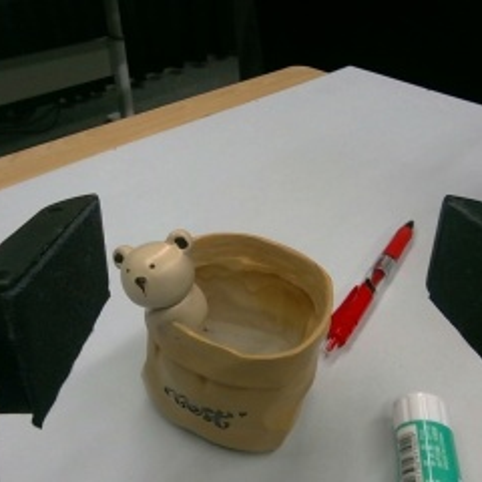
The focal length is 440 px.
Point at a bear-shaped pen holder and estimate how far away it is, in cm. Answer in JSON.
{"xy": [237, 322], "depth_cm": 24.2}
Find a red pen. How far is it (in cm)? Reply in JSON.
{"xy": [348, 316], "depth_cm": 25.7}
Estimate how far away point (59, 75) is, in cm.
165.5
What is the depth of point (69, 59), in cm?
165.1
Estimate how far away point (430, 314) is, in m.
0.272
